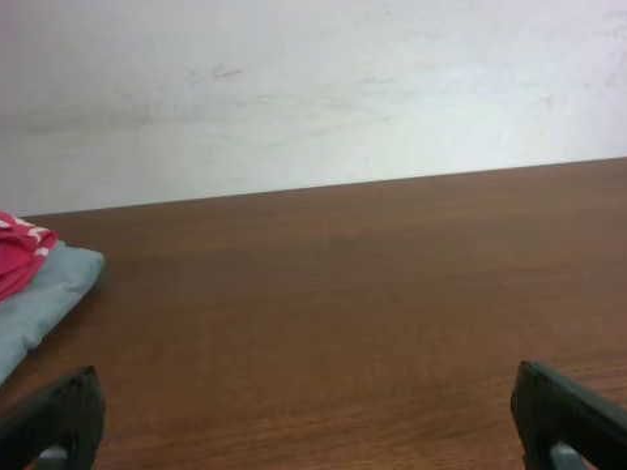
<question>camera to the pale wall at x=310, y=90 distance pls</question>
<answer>Estimated at 56.8 cm.</answer>
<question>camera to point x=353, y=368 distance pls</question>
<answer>Estimated at 32.5 cm.</answer>
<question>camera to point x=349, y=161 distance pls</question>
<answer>Estimated at 62.1 cm.</answer>
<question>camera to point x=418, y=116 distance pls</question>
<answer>Estimated at 60.0 cm.</answer>
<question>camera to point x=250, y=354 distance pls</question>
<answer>Estimated at 34.4 cm.</answer>
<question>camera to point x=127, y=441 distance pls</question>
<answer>Estimated at 28.0 cm.</answer>
